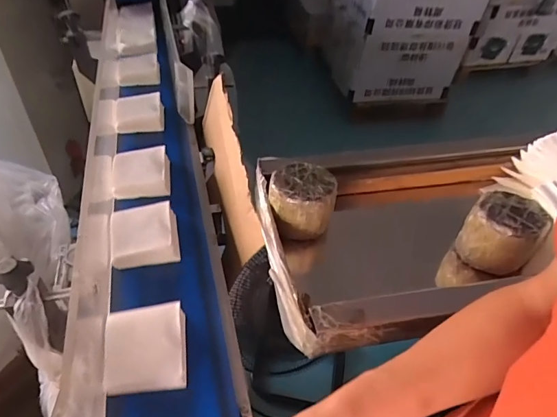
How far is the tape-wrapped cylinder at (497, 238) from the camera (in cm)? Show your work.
Endpoints: (523, 197), (479, 271)
Real span ≈ 11.2 cm
Span in the image = √((523 − 479)² + (271 − 197)²) = 86 px
Focal length ≈ 410 px
Distance = focal length × real span ÷ span in the image = 410 × 11.2 ÷ 86 = 53.4 cm
